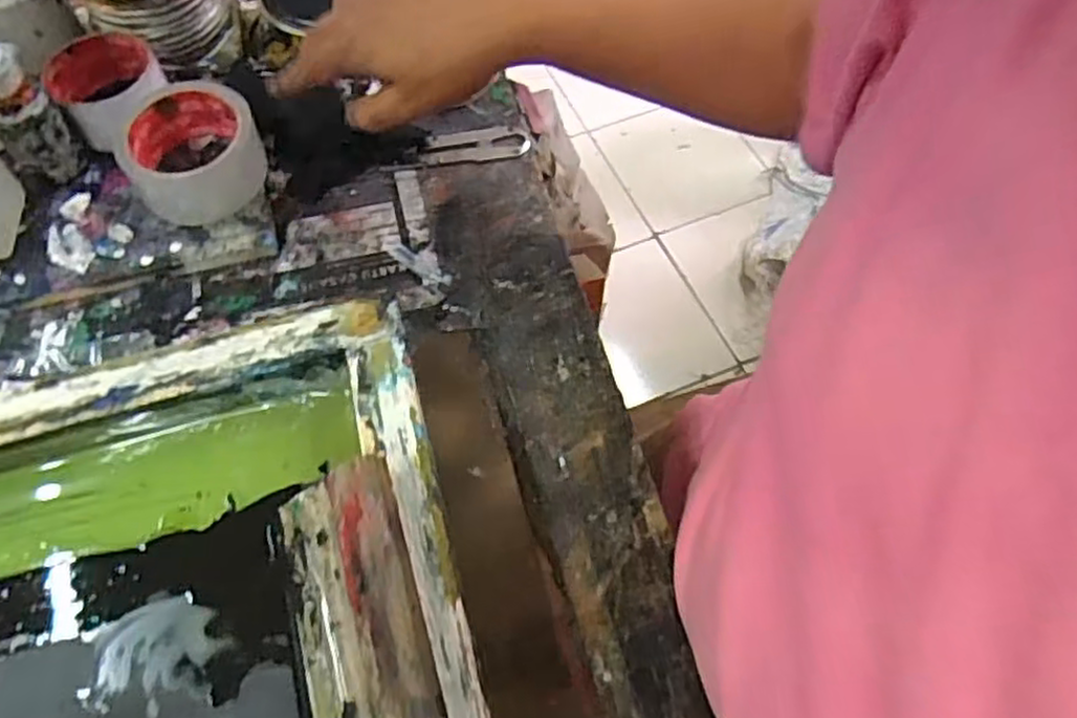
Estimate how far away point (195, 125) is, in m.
0.506
